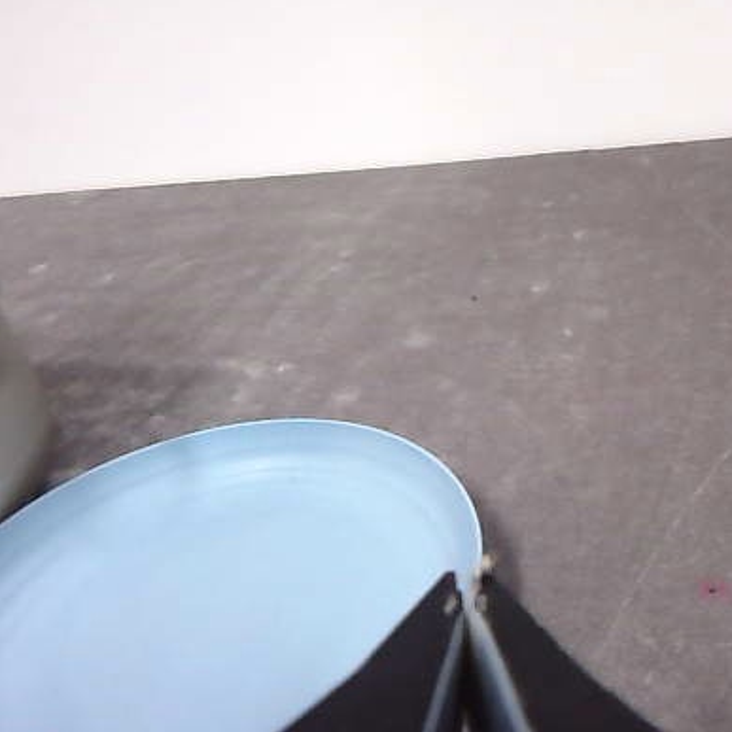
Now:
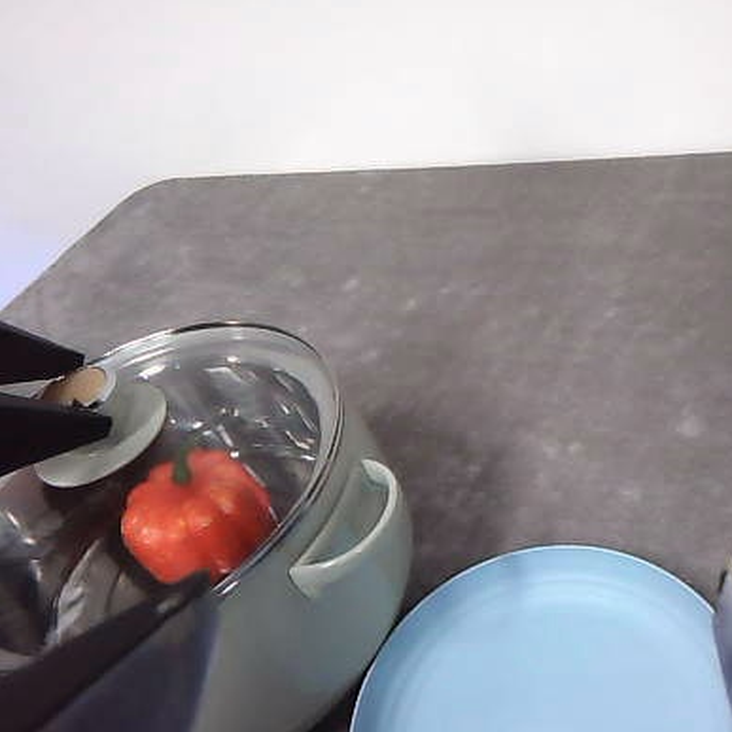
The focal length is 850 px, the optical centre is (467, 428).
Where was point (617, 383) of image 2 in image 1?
[339, 315]
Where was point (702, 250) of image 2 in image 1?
[435, 220]
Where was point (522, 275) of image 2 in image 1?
[243, 248]
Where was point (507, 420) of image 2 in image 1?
[206, 354]
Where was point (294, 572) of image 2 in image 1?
out of view
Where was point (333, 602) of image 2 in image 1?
out of view
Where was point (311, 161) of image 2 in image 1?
[17, 182]
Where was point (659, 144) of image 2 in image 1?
[395, 156]
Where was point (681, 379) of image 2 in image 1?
[409, 306]
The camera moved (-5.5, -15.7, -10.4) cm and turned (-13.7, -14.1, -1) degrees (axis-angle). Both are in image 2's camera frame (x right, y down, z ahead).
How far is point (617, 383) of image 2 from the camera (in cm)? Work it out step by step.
In image 1: (339, 315)
Lens distortion: small
Corrected for the turn = (339, 315) rotated by (13.7, 14.1, 1) degrees = (553, 97)
Parallax in y = 97 - 383 = -286 px
Pixels from centre = 97 - 428 = -331 px
Depth = (focal length × move down - pixels from centre × move ahead) / parallax = (850 × (-15.7) - (-331) × (-10.4)) / (-286) = (-13345 - 3442.4) / (-286) = -16787.4 / (-286) = 58.7 cm
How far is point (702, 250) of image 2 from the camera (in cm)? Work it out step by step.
In image 1: (435, 220)
Lens distortion: small
Corrected for the turn = (435, 220) rotated by (13.7, 14.1, 1) degrees = (661, -21)
Parallax in y = -21 - 250 = -271 px
Pixels from centre = -21 - 428 = -449 px
Depth = (focal length × move down - pixels from centre × move ahead) / parallax = (850 × (-15.7) - (-449) × (-10.4)) / (-271) = (-13345 - 4669.6) / (-271) = -18014.6 / (-271) = 66.5 cm
